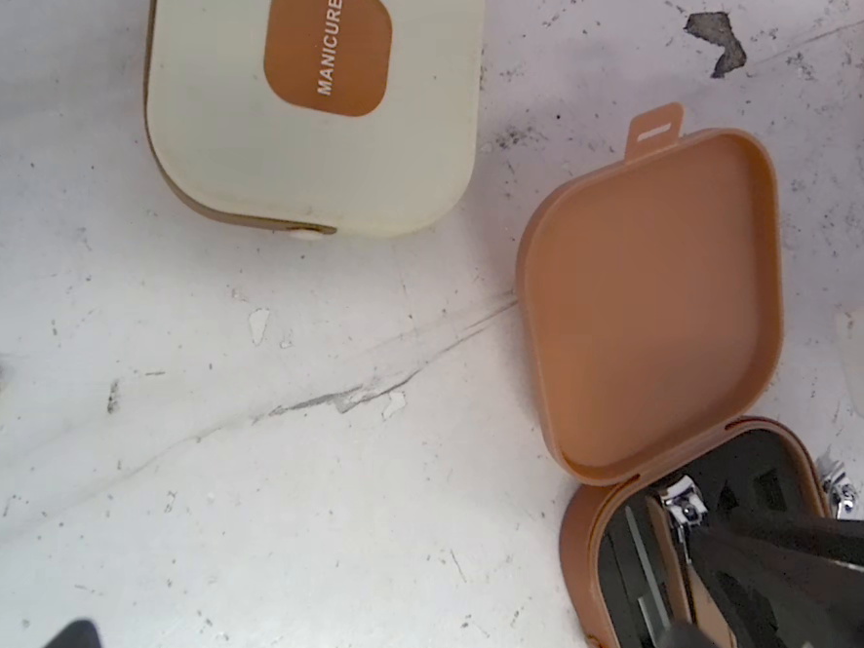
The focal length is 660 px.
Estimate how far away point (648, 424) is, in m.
0.247
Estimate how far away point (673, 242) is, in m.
0.243
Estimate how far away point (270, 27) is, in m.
0.207
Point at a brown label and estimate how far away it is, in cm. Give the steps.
Pixel: (330, 21)
Edges: (266, 39), (389, 53)
Apparent size = √((389 - 266)² + (53 - 39)²) = 124 px
True size ≈ 4.0 cm
Depth = focal length × true size / apparent size = 660 × 4.0 / 124 = 21.3 cm
